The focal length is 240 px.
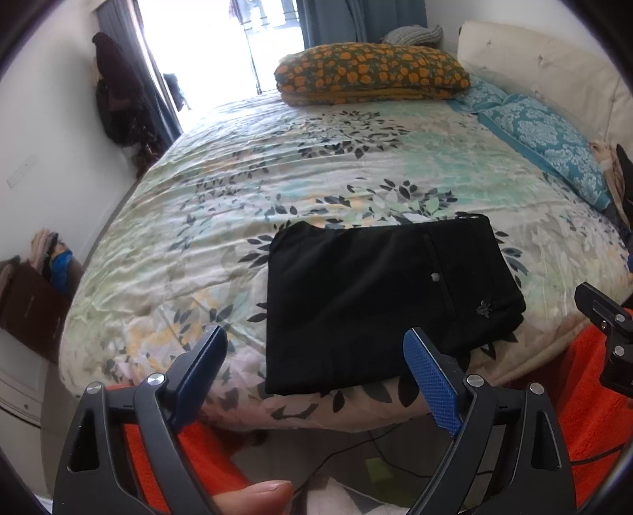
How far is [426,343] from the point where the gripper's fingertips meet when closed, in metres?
0.06

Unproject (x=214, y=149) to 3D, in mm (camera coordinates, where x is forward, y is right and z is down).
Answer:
(809, -380, -430)

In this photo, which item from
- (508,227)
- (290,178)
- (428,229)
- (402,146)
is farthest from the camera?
(402,146)

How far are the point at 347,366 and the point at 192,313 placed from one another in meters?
0.26

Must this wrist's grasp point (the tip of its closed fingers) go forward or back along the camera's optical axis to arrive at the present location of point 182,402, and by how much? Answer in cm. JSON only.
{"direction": "back", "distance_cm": 6.5}

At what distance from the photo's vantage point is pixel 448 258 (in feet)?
0.92

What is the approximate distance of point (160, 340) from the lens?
321 mm

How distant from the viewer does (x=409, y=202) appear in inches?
17.99

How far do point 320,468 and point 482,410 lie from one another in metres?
0.73

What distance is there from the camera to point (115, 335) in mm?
342

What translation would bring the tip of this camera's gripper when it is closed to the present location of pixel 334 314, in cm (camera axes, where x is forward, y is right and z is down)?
(14.7, 2.4, 2.6)

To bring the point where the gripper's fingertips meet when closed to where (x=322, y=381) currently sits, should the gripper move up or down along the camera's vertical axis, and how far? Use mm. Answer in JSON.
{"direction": "down", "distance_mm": 90}

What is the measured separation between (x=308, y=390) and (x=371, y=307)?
0.388 feet

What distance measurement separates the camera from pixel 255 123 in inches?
36.97

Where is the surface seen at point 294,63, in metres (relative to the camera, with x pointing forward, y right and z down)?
(0.801, -0.081, -0.859)

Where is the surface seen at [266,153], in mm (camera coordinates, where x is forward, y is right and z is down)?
(692, -147, -336)

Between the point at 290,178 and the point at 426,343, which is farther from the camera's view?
the point at 290,178

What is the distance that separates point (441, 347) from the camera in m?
0.23

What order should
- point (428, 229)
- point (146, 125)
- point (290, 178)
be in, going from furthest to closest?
1. point (146, 125)
2. point (290, 178)
3. point (428, 229)

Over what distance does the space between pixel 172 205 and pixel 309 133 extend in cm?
50.5

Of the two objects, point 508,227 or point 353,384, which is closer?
point 353,384

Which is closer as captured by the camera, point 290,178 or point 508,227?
point 508,227

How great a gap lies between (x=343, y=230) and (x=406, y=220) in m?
0.14

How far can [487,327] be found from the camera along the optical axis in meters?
0.22

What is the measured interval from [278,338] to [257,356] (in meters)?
0.05

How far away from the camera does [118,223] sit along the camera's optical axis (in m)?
0.62

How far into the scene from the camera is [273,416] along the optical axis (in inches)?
9.99
